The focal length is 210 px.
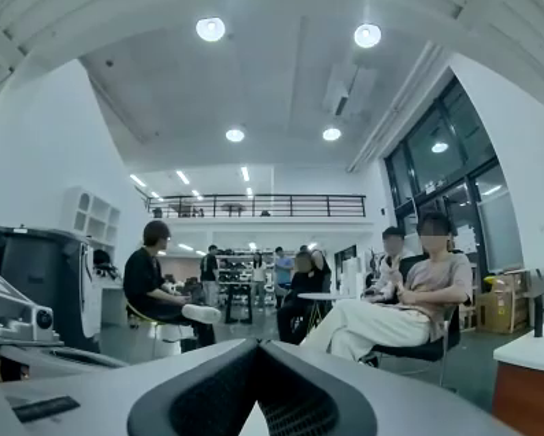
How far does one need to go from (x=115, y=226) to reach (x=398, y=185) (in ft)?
22.160

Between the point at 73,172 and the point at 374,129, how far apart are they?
6343 millimetres

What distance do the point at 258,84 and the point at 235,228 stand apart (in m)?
4.006

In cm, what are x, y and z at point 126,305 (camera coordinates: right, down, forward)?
(-110.4, 65.2, 128.5)

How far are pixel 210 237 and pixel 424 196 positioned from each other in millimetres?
5834

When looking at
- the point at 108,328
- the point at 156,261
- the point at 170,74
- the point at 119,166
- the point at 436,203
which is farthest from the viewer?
the point at 170,74

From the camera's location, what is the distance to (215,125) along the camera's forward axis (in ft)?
19.787

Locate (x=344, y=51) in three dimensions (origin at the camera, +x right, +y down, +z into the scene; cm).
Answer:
(162.7, -370.9, 383.3)

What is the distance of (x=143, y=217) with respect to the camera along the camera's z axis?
391.0cm

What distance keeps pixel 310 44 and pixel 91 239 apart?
5.478 meters

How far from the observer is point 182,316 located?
52.68 inches

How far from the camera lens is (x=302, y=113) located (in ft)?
18.602

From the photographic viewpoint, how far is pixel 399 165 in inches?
210.05

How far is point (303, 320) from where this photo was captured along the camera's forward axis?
1.872m

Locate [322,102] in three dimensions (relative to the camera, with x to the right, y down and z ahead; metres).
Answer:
(1.401, -3.188, 5.268)

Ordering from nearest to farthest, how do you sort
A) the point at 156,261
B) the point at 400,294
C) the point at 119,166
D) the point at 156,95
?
the point at 400,294 → the point at 156,261 → the point at 119,166 → the point at 156,95

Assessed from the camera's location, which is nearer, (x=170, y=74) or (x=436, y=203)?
(x=436, y=203)

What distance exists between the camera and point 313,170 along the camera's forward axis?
6.795m

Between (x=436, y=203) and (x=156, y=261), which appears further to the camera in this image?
(x=436, y=203)

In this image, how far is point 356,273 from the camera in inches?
228.95

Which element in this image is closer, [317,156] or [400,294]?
[400,294]

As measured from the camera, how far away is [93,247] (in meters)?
2.387

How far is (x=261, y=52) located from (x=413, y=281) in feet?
17.040
